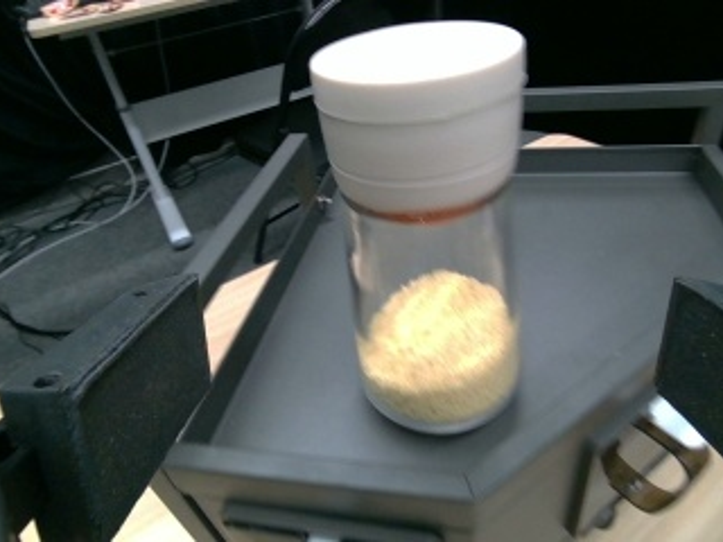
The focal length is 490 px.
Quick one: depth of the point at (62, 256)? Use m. 2.12 m
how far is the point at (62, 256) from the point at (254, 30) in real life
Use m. 1.29 m
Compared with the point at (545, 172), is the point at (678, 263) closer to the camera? yes
